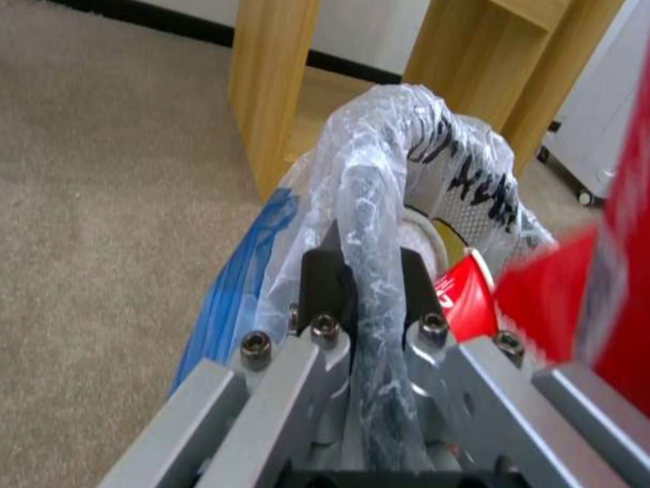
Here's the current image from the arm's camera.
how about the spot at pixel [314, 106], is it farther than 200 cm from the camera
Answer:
No
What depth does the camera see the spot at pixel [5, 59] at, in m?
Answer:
0.67 m
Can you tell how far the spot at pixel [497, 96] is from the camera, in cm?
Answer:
83 cm
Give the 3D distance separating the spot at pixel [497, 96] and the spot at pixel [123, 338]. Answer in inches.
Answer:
34 in
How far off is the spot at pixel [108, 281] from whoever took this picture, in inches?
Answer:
18 in
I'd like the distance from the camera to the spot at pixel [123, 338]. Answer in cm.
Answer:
43 cm
